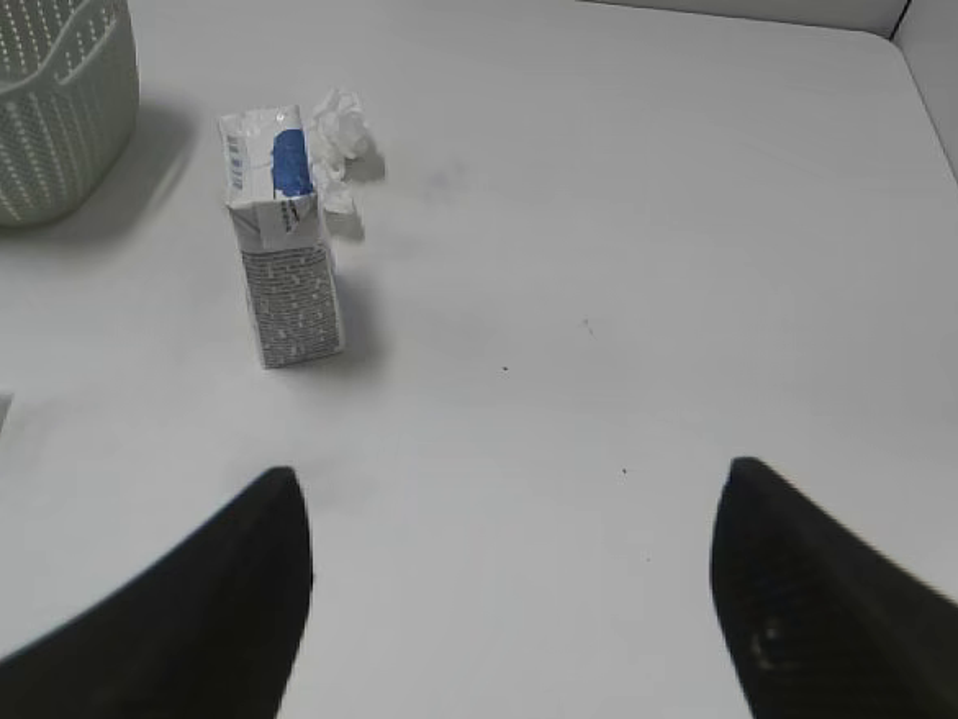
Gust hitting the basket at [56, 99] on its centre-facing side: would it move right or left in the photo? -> left
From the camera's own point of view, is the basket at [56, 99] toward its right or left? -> left
